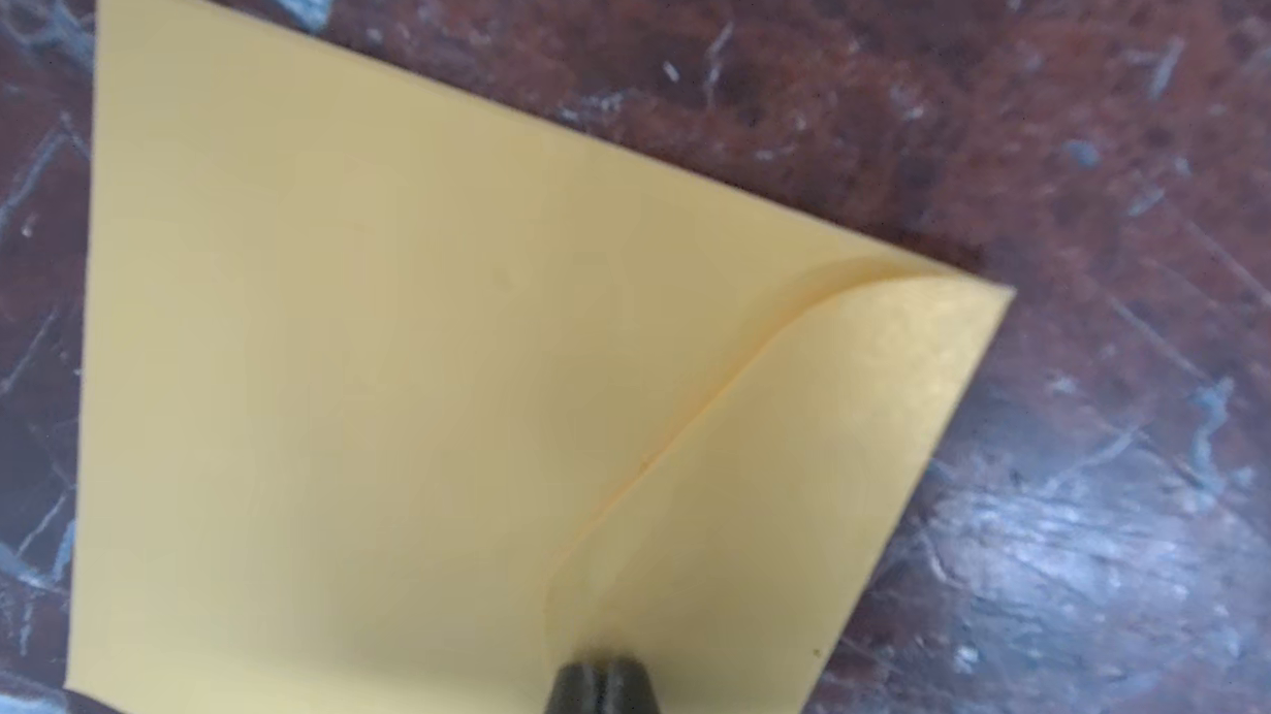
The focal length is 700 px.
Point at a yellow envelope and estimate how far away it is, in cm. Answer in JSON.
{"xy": [507, 401], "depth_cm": 8.8}
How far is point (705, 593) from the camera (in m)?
0.09
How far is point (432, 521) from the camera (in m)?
0.10
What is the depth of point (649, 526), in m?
0.09
